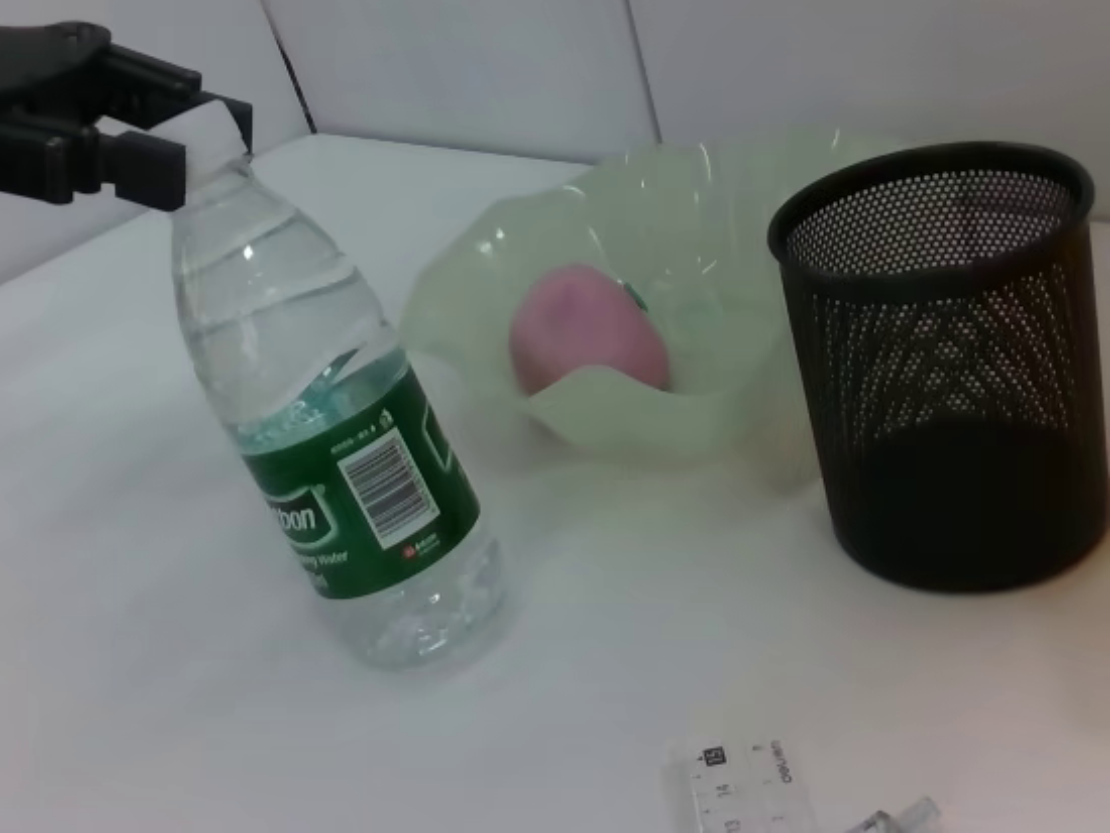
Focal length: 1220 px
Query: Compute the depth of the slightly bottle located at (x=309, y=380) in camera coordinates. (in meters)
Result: 0.353 m
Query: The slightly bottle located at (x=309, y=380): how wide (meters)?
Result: 0.057 m
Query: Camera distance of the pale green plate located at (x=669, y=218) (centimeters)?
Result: 55.6 cm
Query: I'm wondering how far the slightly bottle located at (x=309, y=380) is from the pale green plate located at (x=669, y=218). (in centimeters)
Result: 25.4 cm
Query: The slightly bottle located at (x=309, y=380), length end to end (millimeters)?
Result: 185 mm
